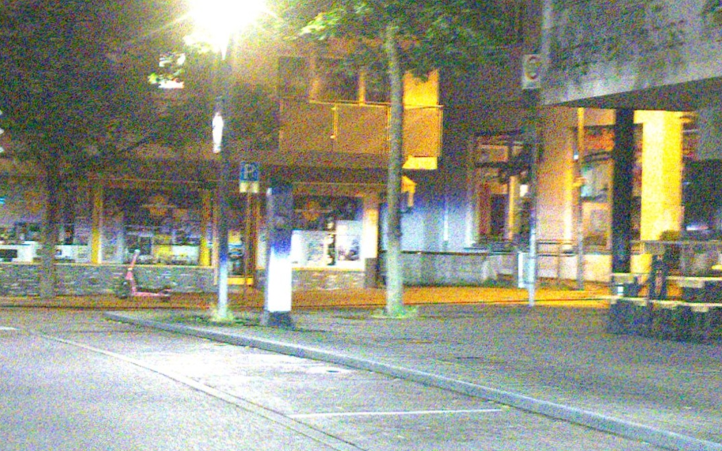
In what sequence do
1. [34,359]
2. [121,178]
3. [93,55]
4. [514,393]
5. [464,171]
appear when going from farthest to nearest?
[464,171], [121,178], [93,55], [34,359], [514,393]

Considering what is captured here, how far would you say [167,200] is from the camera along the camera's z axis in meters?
57.4

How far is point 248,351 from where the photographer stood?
26.4 meters

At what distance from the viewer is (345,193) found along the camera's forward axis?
2141 inches

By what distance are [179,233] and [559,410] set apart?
37952 millimetres

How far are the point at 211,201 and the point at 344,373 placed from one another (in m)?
36.6

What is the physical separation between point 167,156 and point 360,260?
20.4 feet

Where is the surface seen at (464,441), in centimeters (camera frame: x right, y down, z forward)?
(71, 147, 1614)

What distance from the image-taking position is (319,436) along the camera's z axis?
1644 centimetres

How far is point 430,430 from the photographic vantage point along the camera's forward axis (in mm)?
16850

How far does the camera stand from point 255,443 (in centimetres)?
1598

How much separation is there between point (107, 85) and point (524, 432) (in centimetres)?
3005

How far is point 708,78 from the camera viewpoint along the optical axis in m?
29.8

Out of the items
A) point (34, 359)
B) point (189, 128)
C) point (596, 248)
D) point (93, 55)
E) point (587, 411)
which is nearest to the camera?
point (587, 411)

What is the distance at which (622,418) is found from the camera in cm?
1657

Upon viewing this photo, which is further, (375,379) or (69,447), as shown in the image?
(375,379)

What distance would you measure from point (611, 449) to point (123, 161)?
114 ft

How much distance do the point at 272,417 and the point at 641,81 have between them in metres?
15.3

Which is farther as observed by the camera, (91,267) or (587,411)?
(91,267)

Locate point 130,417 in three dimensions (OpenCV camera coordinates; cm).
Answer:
(-175, 146, 1791)

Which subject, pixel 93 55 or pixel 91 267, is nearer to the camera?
pixel 93 55

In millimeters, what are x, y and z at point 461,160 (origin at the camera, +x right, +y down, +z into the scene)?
(2854, -1847, 66874)

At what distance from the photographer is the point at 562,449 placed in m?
15.4
